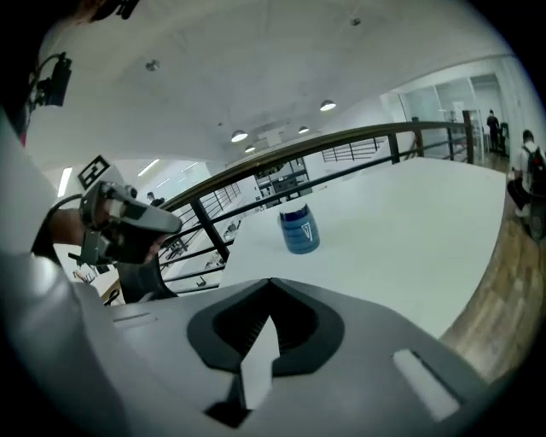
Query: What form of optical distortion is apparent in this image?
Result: The image shows strong fisheye distortion, with straight edges appearing curved and the corners darkened.
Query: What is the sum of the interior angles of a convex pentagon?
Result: The interior angles of a convex pentagon sum to 540 degrees.
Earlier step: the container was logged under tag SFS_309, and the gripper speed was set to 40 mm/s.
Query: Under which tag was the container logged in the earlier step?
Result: SFS_309
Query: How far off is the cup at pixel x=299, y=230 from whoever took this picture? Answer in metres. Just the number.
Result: 0.233
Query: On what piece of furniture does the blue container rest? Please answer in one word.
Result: Table
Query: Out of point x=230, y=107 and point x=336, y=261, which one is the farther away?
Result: point x=230, y=107
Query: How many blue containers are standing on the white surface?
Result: One container
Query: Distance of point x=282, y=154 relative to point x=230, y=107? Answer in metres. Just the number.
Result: 3.911
